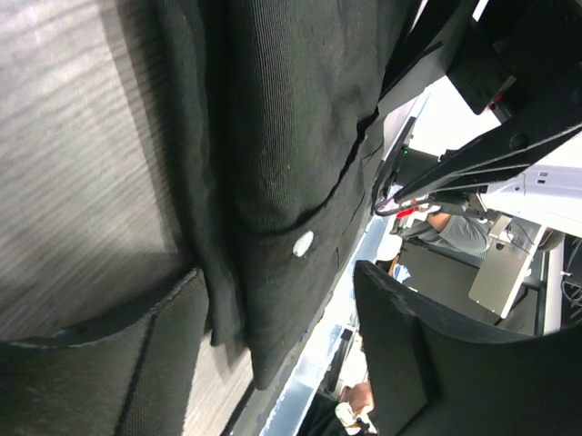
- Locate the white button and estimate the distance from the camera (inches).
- column 303, row 242, 5.5 inches
